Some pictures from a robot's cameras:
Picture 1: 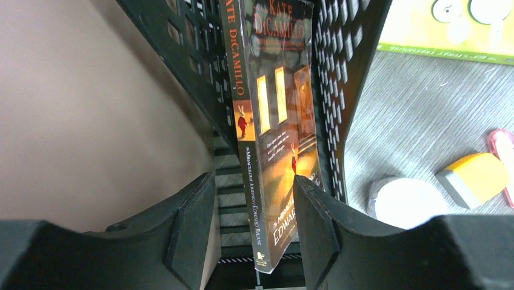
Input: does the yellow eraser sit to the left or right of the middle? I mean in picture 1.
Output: right
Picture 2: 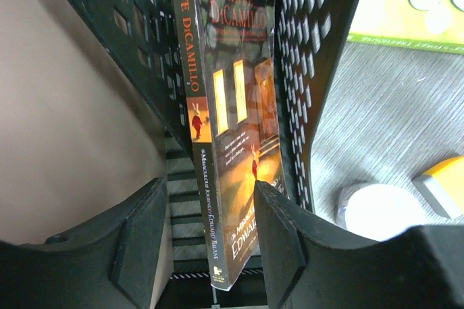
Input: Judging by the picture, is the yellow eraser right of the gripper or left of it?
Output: right
